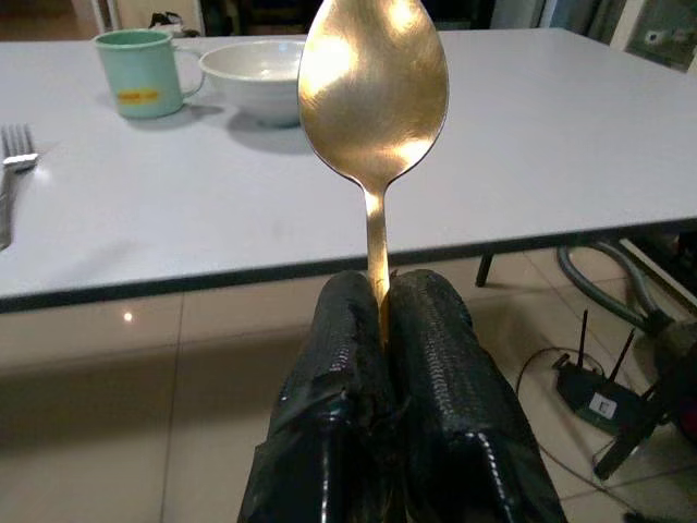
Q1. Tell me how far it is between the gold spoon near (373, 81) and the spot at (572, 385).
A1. 1.003m

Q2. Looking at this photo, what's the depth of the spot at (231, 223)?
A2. 0.335m

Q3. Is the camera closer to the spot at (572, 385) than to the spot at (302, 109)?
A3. No

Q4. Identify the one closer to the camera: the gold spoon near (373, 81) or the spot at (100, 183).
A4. The gold spoon near (373, 81)

